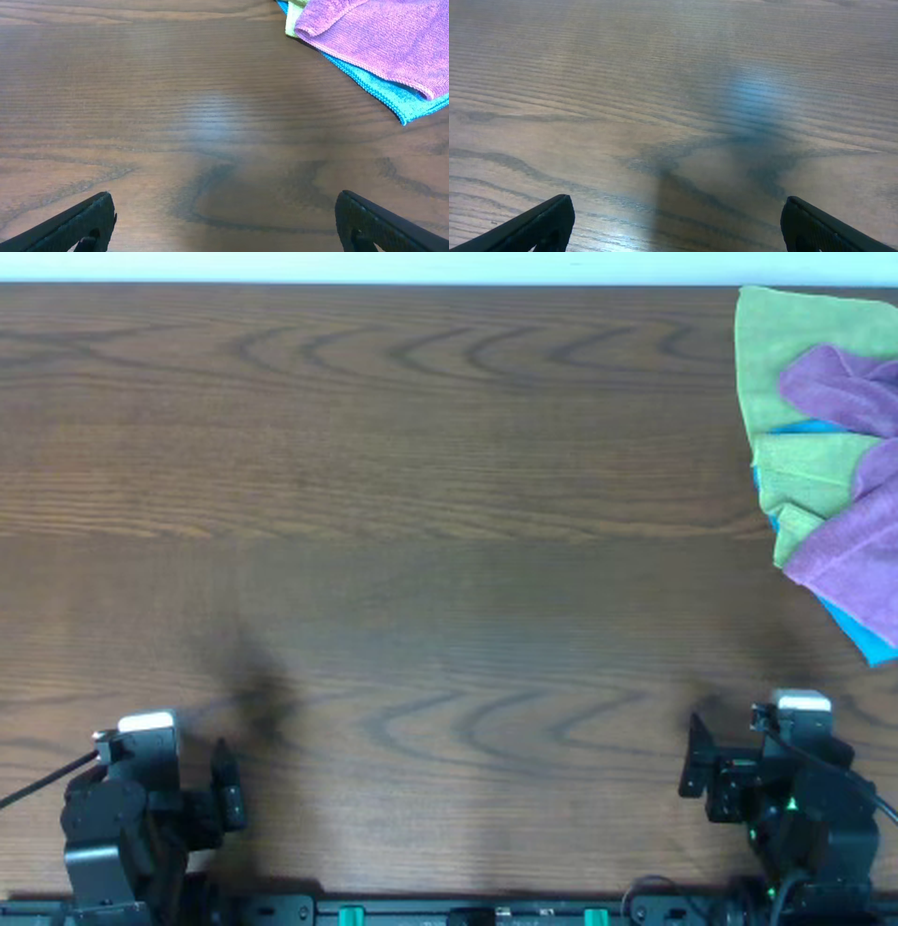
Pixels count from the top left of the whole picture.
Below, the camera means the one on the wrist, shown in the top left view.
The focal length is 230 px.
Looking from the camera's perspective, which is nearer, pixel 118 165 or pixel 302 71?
pixel 118 165

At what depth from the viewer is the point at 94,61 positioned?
0.786 ft

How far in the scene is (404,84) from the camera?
20.6 cm

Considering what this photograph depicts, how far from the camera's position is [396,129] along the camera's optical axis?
0.209 metres

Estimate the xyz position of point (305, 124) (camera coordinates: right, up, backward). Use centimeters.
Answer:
(7.3, 0.2, -21.0)

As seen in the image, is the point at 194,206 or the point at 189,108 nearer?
the point at 194,206

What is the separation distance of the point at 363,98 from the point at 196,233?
0.646 feet

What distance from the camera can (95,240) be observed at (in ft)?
0.276

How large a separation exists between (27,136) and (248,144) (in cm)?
19.4

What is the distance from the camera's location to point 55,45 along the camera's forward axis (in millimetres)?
249

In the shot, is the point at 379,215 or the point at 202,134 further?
the point at 202,134

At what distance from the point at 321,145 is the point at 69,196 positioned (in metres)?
0.210

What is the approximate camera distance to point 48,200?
173 mm

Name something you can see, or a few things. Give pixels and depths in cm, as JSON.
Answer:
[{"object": "purple cloth", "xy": [379, 38], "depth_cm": 21.7}]

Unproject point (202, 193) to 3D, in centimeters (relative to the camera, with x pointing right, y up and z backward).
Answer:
(-1.7, -5.3, -17.9)

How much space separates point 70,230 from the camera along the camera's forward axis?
0.071 metres

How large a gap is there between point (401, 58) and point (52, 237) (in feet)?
0.910

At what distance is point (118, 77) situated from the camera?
0.755 feet
